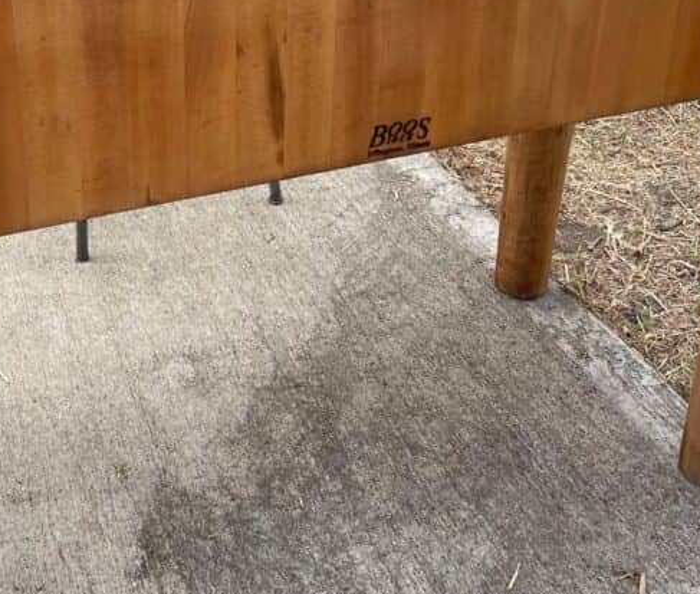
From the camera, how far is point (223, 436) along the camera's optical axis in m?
1.65

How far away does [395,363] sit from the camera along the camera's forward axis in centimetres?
180

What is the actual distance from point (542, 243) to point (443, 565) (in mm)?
553

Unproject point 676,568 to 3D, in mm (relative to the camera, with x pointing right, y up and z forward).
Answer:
(336, -280, 1489)

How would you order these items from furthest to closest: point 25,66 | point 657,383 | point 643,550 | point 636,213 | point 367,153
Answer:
point 636,213, point 657,383, point 643,550, point 367,153, point 25,66

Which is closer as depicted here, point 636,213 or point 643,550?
point 643,550

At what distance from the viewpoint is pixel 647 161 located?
7.91ft

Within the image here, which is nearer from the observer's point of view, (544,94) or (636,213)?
(544,94)

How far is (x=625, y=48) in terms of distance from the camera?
116 cm

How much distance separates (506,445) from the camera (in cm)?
166

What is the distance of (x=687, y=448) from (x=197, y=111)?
815mm

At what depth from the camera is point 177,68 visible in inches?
39.1

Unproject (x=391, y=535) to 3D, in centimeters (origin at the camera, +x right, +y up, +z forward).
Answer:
(4, -25, 151)

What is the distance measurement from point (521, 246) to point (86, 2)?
104 centimetres

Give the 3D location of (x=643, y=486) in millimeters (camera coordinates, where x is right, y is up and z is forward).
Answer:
(326, -211, 1603)

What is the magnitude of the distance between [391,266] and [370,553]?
601mm

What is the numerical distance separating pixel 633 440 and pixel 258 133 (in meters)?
0.79

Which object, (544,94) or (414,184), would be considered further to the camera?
(414,184)

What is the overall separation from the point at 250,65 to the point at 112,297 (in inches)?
36.9

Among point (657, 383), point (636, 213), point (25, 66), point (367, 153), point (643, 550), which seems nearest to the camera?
point (25, 66)

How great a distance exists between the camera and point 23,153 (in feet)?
3.18

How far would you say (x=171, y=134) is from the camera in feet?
3.34

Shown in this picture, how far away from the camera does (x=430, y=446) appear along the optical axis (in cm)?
165
